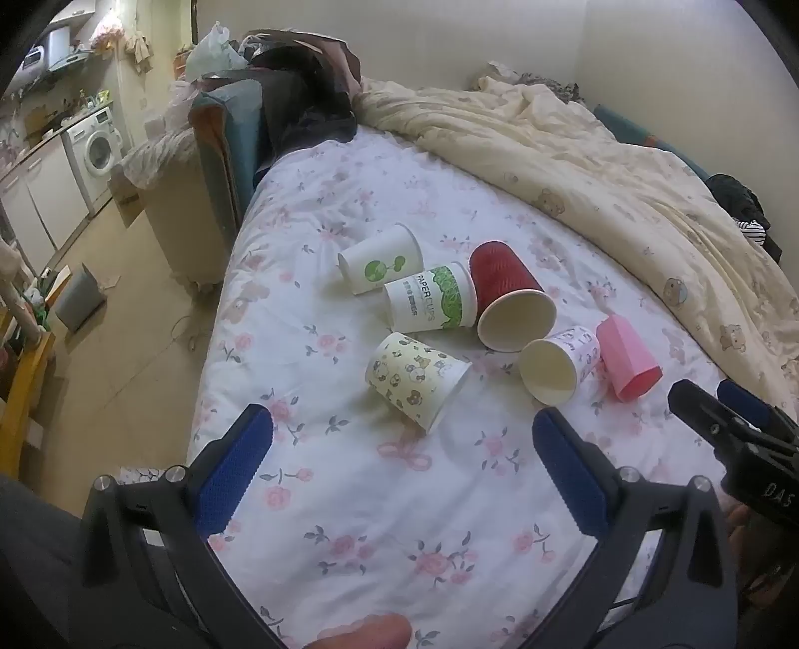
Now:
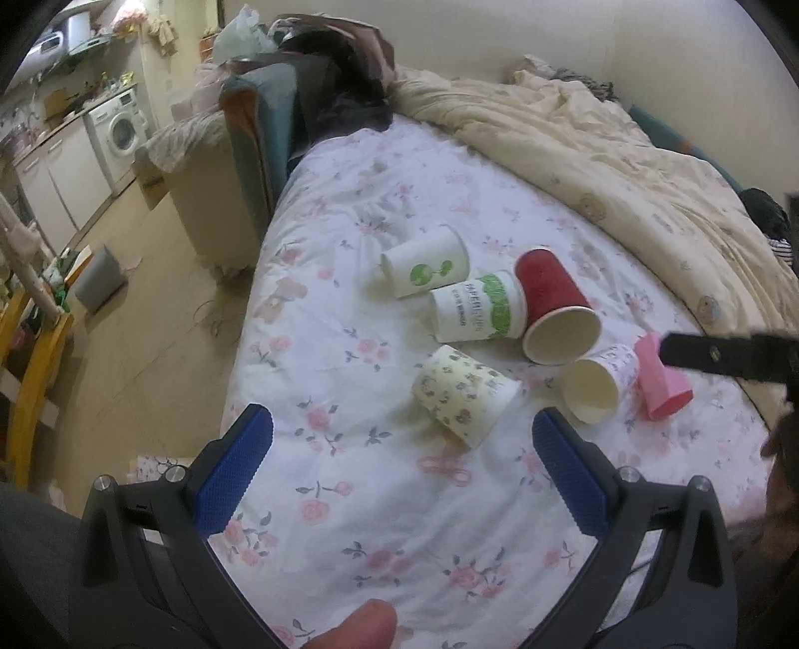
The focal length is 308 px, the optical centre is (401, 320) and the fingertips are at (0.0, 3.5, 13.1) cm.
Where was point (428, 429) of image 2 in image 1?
[386, 415]
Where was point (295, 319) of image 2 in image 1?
[258, 318]
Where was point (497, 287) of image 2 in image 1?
[446, 277]
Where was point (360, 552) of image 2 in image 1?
[322, 536]
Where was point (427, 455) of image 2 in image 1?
[386, 441]
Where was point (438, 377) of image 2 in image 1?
[388, 361]
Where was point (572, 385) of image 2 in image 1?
[529, 368]
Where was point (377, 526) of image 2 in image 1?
[339, 512]
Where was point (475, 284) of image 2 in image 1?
[426, 275]
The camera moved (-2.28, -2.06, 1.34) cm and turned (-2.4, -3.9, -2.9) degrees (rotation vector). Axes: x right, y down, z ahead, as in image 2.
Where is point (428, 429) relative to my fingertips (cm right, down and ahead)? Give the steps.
Match in image 1: (386, 415)
Lens distortion: too large to triangulate
Estimated depth ≈ 25.4 cm
Right of the camera ≈ 2.3 cm
Down from the camera ≈ 9.4 cm
From the fingertips = (right, down, depth) - fingertips = (2.3, 9.4, 25.4) - (0.0, 3.5, 13.1) = (2.3, 5.9, 12.3) cm
If I closed now, would that point be between the fingertips? no
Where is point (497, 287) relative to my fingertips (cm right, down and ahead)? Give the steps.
Match in image 1: (446, 277)
Lens distortion: too large to triangulate
Estimated depth ≈ 27.9 cm
Right of the camera ≈ 9.0 cm
Down from the camera ≈ -3.1 cm
From the fingertips = (right, down, depth) - fingertips = (9.0, -3.1, 27.9) - (0.0, 3.5, 13.1) = (9.0, -6.6, 14.8) cm
If I closed now, would that point be between the fingertips? no
